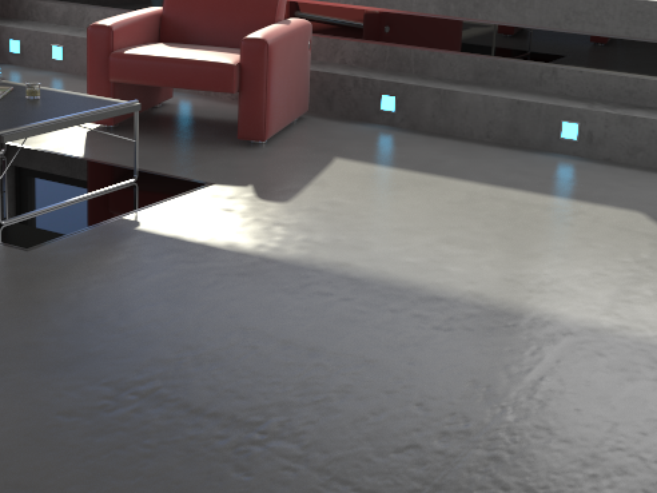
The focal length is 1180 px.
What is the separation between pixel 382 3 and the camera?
26.8 feet

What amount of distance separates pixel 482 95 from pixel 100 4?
11.4 feet

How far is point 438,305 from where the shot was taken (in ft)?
15.5

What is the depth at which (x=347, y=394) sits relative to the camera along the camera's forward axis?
12.8ft

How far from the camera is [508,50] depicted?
25.6 feet

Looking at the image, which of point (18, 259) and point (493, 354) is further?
point (18, 259)

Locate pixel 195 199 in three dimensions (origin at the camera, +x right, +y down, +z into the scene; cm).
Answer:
(-67, -24, 599)

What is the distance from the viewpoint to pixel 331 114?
26.7 ft

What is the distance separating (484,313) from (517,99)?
3.09 metres

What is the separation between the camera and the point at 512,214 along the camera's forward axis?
19.7 feet

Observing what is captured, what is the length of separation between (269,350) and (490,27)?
4250 millimetres

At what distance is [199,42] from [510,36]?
2.06 m

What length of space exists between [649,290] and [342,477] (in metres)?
2.15

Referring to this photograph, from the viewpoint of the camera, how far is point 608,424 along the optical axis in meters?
3.78

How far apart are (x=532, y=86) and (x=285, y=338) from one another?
13.2 feet

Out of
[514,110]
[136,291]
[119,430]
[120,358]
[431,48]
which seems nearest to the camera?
[119,430]

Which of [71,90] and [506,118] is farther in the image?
[71,90]

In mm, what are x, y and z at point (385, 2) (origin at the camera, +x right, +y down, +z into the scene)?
(395, -1701, 8151)

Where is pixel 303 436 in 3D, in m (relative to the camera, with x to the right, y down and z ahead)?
(-0.07, 0.57, 3.60)

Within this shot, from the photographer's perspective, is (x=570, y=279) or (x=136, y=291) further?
(x=570, y=279)

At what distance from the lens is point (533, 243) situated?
5558 millimetres

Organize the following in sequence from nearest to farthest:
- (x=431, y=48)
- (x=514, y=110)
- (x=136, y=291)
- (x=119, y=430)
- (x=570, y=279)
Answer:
(x=119, y=430) < (x=136, y=291) < (x=570, y=279) < (x=514, y=110) < (x=431, y=48)

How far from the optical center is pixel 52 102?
6052mm
